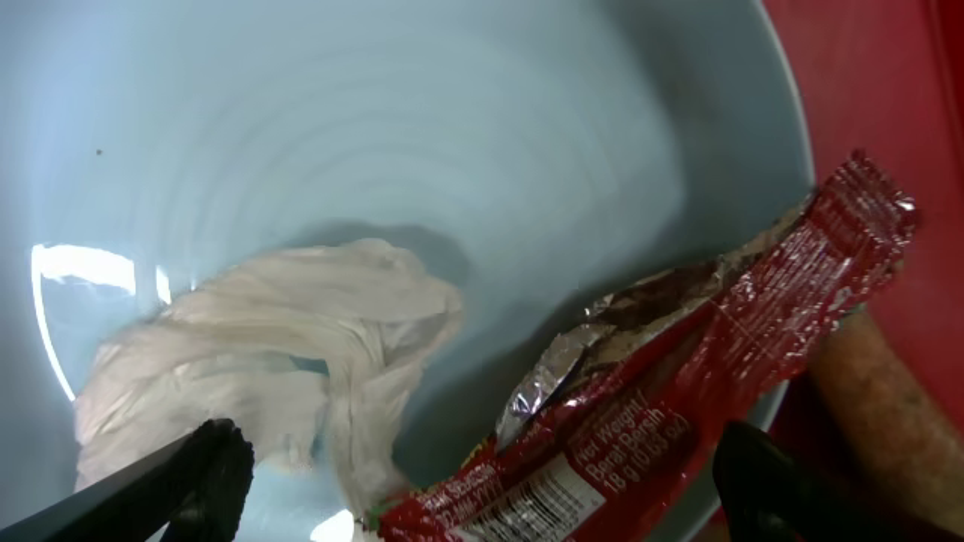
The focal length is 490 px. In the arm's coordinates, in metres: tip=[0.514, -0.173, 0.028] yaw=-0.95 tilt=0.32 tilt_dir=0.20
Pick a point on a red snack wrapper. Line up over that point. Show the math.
Red snack wrapper: pixel (690, 341)
Going straight down, the gripper lands at: (463, 385)
Offset right in the picture ~ 0.046 m
Offset up in the picture ~ 0.019 m
Picture right, in the arm's axes = (cos(yaw), sin(yaw)) = (cos(-0.95), sin(-0.95)) = (0.582, -0.813)
Picture up, in the arm's axes = (-sin(yaw), cos(yaw)) = (0.813, 0.582)
Move = offset right * picture right + offset up * picture up = 0.046 * (0.582, -0.813) + 0.019 * (0.813, 0.582) = (0.042, -0.026) m
Goal = tip + move = (0.514, -0.173) + (0.042, -0.026) = (0.556, -0.199) m
Distance to move = sqrt(0.042**2 + (-0.026)**2) = 0.049 m
Lined up before moving (within 0.02 m)? 0.049 >= 0.02, so no
